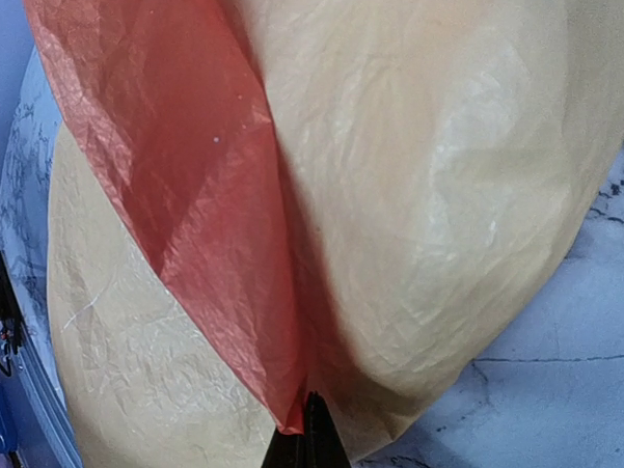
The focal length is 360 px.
the point at (481, 353) camera range: 3.3 inches
viewer distance to the point at (21, 160): 13.7 inches
depth reading for the point at (478, 420): 3.2 inches
Euclidean distance the point at (211, 39) to the point at (313, 227): 2.5 inches
the point at (587, 249) z distance from camera: 2.7 inches
closer to camera (the point at (568, 386) vs the point at (211, 39)): the point at (568, 386)
the point at (313, 227) distance to camera: 3.8 inches
